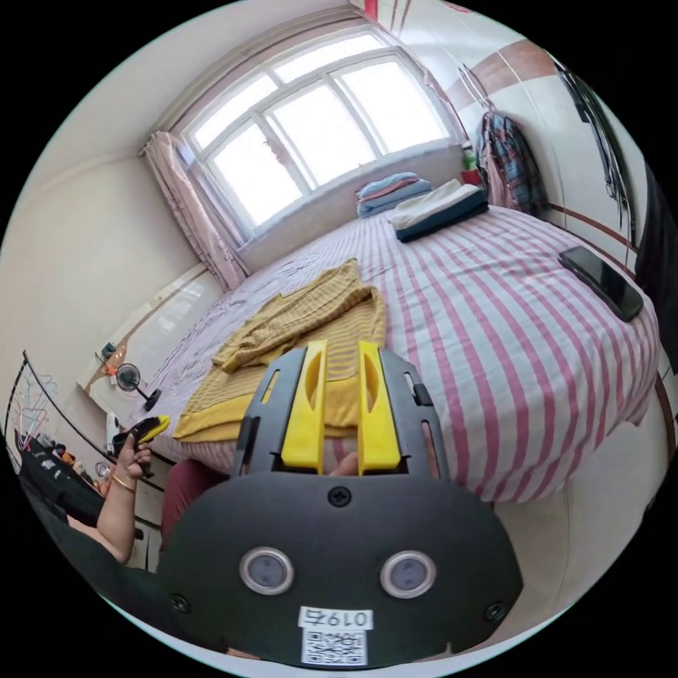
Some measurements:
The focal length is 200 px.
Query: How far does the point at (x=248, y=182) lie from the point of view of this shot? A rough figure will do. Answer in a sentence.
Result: The point at (x=248, y=182) has a depth from the camera of 245 centimeters.
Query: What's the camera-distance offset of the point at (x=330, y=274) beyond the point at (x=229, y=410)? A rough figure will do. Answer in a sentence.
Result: The distance from the camera to the point at (x=330, y=274) exceeds that to the point at (x=229, y=410) by 50 centimeters.
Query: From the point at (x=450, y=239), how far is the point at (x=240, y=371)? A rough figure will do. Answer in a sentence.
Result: The point at (x=240, y=371) lies at a distance from the point at (x=450, y=239) of about 97 centimeters.
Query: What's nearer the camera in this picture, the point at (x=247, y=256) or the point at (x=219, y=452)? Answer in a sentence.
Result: From the camera's viewpoint, the closer of the point at (x=247, y=256) and the point at (x=219, y=452) is the point at (x=219, y=452).
